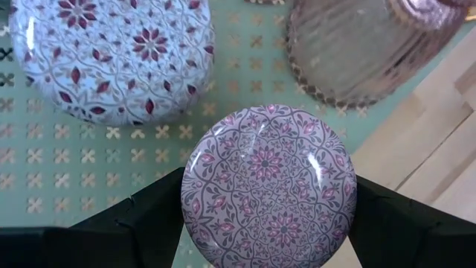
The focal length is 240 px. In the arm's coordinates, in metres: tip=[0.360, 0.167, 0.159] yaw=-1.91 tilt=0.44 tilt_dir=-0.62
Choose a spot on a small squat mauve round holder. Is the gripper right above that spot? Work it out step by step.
Small squat mauve round holder: at (269, 185)
Where the gripper would land: (262, 178)
Offset right in the image ~ -0.003 m
Offset up in the image ~ 0.000 m
Image right, in the arm's axes = (cos(yaw), sin(yaw)) = (cos(-1.91), sin(-1.91)) = (-0.333, -0.943)
Image up, in the arm's axes = (-sin(yaw), cos(yaw)) = (0.943, -0.333)
Move = offset right * image right + offset up * image up = -0.003 * (-0.333, -0.943) + 0.000 * (0.943, -0.333) = (0.001, 0.003) m
Target = tip + move = (0.360, 0.167) + (0.001, 0.003) = (0.361, 0.170) m
Length of the move = sqrt(0.001**2 + 0.003**2) = 0.003 m
Lined up (within 0.02 m)? 0.003 < 0.02, so yes
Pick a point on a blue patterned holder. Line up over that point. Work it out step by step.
Blue patterned holder: at (111, 55)
Where the gripper would land: (262, 178)
Offset right in the image ~ -0.054 m
Offset up in the image ~ 0.041 m
Image right, in the arm's axes = (cos(yaw), sin(yaw)) = (cos(-1.91), sin(-1.91)) = (-0.333, -0.943)
Image up, in the arm's axes = (-sin(yaw), cos(yaw)) = (0.943, -0.333)
Move = offset right * image right + offset up * image up = -0.054 * (-0.333, -0.943) + 0.041 * (0.943, -0.333) = (0.057, 0.037) m
Target = tip + move = (0.360, 0.167) + (0.057, 0.037) = (0.417, 0.204) m
Length of the move = sqrt(0.057**2 + 0.037**2) = 0.068 m
Lined up before moving (within 0.02 m)? 0.068 >= 0.02, so no
